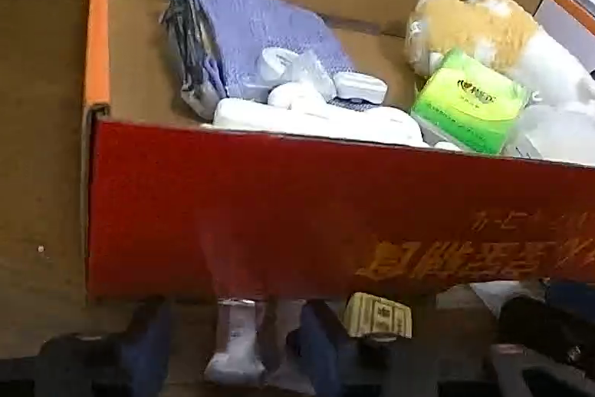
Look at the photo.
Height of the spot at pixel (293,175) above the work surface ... 6 centimetres
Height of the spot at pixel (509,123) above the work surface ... 3 centimetres
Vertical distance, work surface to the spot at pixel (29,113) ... 0 centimetres
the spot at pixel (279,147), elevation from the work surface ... 7 centimetres
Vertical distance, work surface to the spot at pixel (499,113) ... 3 centimetres
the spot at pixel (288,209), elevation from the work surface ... 5 centimetres
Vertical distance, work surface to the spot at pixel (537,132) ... 3 centimetres
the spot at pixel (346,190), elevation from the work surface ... 6 centimetres
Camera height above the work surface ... 15 centimetres
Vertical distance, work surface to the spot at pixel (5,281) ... 0 centimetres
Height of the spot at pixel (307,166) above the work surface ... 6 centimetres
